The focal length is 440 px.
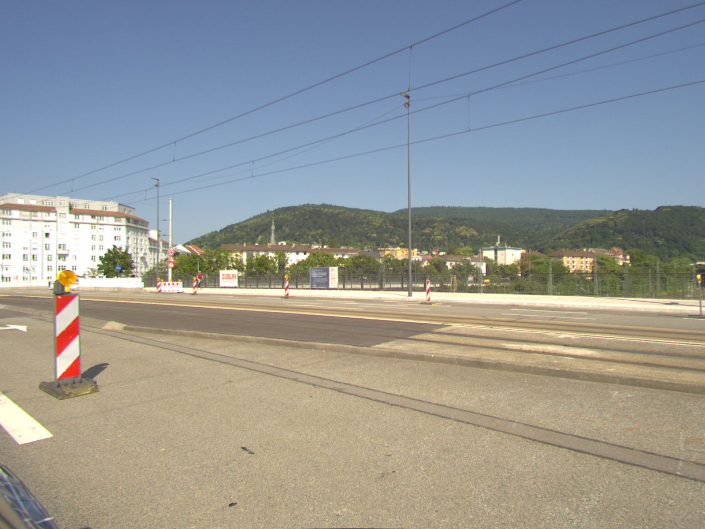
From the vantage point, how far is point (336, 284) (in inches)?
1463

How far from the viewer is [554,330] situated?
904 centimetres

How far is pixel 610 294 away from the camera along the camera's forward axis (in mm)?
23693

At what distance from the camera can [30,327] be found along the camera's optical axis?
40.7ft

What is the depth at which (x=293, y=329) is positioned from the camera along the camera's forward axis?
31.5 feet

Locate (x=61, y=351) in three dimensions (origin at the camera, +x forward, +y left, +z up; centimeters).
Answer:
(829, 546, -158)

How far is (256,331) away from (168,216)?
42.6 m

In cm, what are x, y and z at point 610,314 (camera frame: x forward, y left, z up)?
(1614, -953, -178)

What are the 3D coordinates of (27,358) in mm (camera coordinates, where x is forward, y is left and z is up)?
(7695, 5634, -1580)

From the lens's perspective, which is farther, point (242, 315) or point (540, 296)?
point (540, 296)

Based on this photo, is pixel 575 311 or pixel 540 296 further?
pixel 540 296

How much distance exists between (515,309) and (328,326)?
458 inches

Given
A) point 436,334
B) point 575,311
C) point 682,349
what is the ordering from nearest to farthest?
point 682,349, point 436,334, point 575,311

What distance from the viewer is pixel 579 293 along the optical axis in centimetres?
2465

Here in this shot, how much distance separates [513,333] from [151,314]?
37.1 ft

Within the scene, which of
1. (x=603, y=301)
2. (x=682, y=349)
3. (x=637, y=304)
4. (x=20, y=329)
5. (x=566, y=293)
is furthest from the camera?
(x=566, y=293)

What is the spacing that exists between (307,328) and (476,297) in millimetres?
18270

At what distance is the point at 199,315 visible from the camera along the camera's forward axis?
13.3m

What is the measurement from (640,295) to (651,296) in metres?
0.51

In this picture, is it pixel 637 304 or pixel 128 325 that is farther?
pixel 637 304

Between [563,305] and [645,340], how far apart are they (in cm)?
1397

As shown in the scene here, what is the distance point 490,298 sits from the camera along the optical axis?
2466cm

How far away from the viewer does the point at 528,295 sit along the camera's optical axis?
26.3 meters
